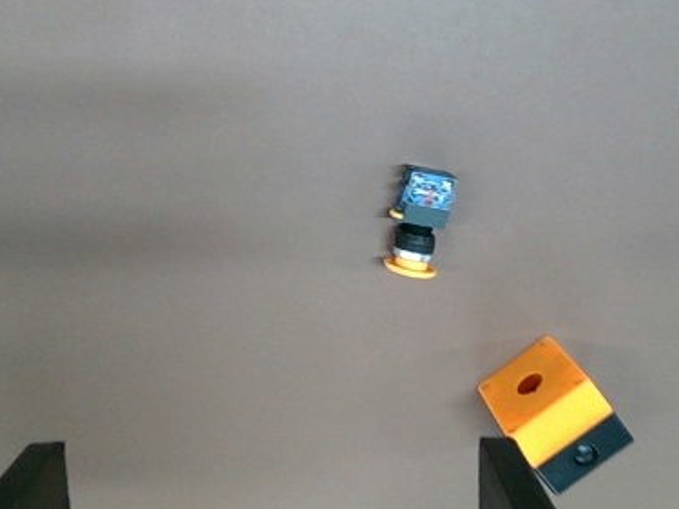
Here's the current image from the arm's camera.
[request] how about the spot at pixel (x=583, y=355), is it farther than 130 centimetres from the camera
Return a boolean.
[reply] false
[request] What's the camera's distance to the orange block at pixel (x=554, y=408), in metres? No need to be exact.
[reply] 0.50 metres
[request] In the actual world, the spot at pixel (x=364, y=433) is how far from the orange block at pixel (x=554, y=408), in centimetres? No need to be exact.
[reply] 15 centimetres
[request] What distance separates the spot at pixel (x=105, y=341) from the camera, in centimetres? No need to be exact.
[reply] 53 centimetres
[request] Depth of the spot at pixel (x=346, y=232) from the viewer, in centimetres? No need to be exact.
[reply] 52 centimetres
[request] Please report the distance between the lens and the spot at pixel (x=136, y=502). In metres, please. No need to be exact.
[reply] 0.58 metres
